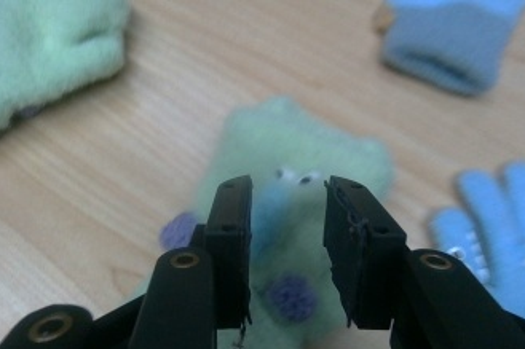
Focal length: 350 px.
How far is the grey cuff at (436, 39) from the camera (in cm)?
17.5
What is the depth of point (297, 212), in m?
0.10
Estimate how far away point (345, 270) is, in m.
0.08
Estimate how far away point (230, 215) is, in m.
0.08
